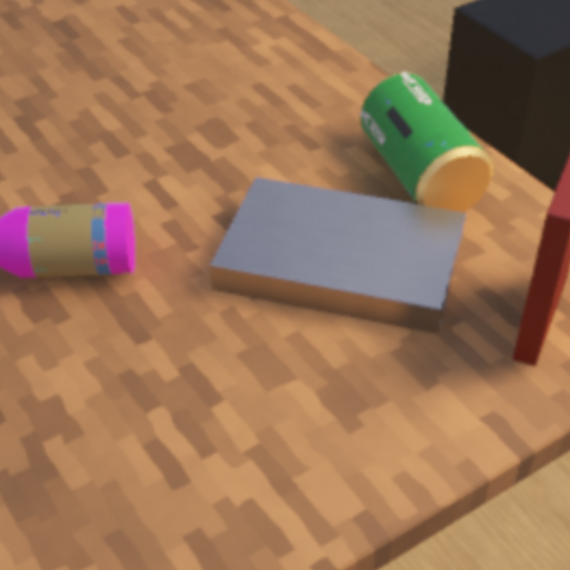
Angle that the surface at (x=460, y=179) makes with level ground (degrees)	90
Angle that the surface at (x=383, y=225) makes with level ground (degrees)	0
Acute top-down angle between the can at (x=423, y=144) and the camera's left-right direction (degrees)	70
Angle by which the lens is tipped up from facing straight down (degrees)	47
